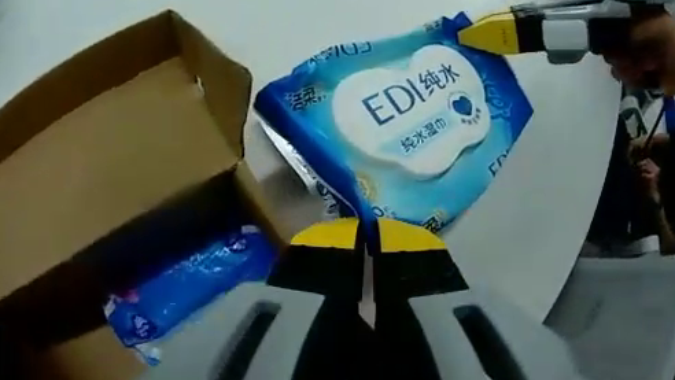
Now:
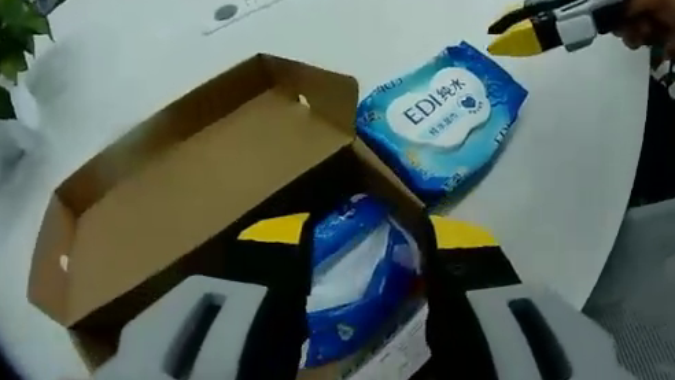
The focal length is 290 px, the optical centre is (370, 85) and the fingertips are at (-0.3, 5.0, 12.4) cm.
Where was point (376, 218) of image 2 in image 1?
[262, 265]
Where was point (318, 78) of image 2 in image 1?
[214, 62]
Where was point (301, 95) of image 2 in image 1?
[198, 76]
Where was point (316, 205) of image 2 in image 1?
[202, 226]
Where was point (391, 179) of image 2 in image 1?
[280, 226]
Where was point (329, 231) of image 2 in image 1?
[211, 263]
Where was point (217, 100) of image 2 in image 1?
[112, 65]
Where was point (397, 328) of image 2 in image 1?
out of view
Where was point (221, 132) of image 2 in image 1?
[110, 105]
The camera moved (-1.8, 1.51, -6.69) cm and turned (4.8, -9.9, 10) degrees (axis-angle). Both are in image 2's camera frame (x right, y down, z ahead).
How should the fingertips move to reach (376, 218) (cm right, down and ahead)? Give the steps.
Same point in image 1: (262, 265)
Lens distortion: too large to triangulate
Depth by eye ≈ 18.8 cm
Right of the camera ≈ 0.4 cm
Down from the camera ≈ 9.4 cm
From the fingertips = (right, down, depth) - fingertips = (0.4, 9.4, 18.8) - (-0.3, 5.0, 12.4) = (0.7, 4.4, 6.4) cm
If I closed now, would that point be between the fingertips? no
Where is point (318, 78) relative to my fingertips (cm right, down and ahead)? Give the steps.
Same point in image 1: (214, 62)
Lens distortion: too large to triangulate
Depth by eye ≈ 20.9 cm
Right of the camera = (x - centre x) · depth / focal length = (318 - 370) · 20.9 / 290 = -3.7 cm
Down from the camera = (y - centre y) · depth / focal length = (78 - 85) · 20.9 / 290 = -0.5 cm
From the fingertips = (right, down, depth) - fingertips = (-3.7, -0.5, 20.9) - (-0.3, 5.0, 12.4) = (-3.4, -5.5, 8.5) cm
If I closed now, would that point be between the fingertips? no
